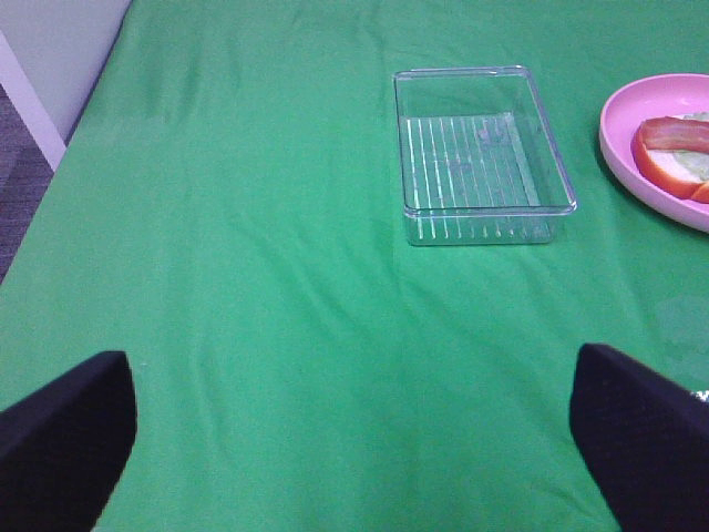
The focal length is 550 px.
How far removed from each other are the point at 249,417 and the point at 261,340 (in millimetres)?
58

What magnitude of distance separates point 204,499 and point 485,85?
1.452 feet

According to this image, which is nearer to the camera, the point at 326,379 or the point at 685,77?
the point at 326,379

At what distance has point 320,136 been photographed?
1.824ft

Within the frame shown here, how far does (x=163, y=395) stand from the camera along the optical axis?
381 mm

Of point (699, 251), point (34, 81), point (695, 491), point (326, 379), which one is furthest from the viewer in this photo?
point (34, 81)

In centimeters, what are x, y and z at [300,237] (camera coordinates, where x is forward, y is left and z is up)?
(47.1, 4.5, 0.3)

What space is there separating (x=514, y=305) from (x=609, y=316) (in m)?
0.07

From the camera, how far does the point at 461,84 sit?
0.55 m

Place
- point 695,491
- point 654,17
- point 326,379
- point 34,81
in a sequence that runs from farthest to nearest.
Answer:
point 654,17, point 34,81, point 326,379, point 695,491

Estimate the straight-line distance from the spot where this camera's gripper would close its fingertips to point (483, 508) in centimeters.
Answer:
25.8

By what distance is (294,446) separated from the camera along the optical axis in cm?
35.7

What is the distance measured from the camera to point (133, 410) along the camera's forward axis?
0.397ft

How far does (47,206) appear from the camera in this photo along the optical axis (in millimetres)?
501

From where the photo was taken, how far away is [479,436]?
358 millimetres

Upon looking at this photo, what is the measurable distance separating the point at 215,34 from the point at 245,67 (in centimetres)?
8.5

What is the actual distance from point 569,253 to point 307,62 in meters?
0.37

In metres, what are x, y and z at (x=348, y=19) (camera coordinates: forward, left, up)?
(0.701, 0.005, 0.283)

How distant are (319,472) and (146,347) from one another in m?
0.16

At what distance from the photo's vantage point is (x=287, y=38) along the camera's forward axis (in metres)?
0.68

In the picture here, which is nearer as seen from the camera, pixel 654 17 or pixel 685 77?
pixel 685 77

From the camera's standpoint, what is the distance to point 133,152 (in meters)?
0.55

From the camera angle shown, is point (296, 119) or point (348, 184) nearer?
point (348, 184)

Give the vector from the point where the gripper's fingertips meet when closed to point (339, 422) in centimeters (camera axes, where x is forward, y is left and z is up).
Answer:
(24.5, 0.9, -8.9)

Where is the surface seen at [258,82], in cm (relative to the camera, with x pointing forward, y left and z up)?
(61.7, 10.6, 17.9)

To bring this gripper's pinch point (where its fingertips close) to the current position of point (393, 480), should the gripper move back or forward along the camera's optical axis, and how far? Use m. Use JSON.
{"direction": "forward", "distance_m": 0.221}

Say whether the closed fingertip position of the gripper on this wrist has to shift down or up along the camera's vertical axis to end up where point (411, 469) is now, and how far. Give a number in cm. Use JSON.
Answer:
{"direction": "down", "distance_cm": 11.1}
